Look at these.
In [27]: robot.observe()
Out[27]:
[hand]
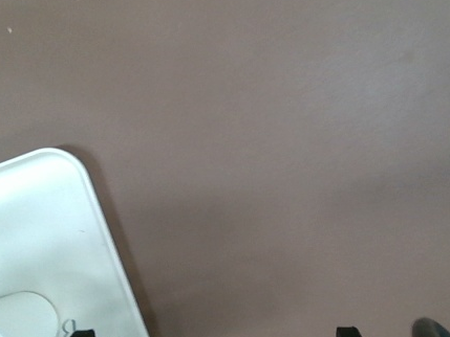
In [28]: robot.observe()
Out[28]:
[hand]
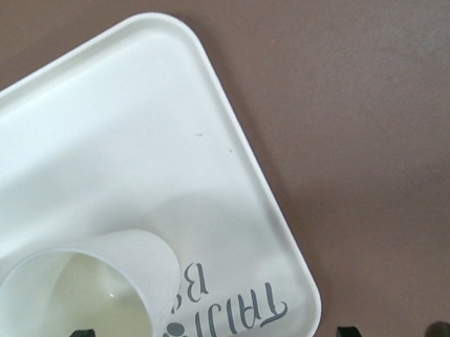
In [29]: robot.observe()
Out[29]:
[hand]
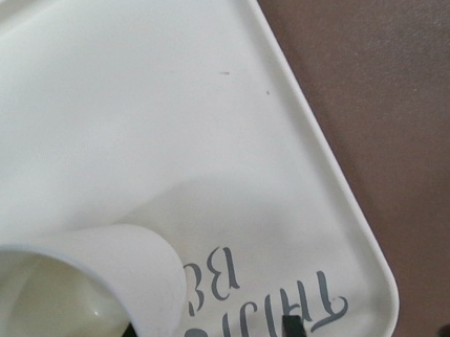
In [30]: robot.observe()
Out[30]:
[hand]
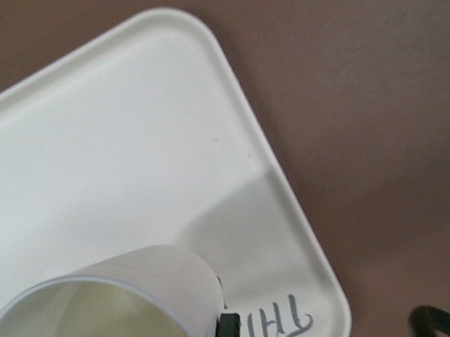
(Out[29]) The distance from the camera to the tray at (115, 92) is 19 centimeters.
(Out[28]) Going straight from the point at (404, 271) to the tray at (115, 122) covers 20 centimeters.
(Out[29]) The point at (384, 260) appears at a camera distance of 17 centimeters.
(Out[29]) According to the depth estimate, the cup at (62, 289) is 18 centimeters from the camera.
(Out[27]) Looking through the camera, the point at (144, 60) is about 35 centimeters away.
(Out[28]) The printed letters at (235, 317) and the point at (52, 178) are 15 centimeters apart.
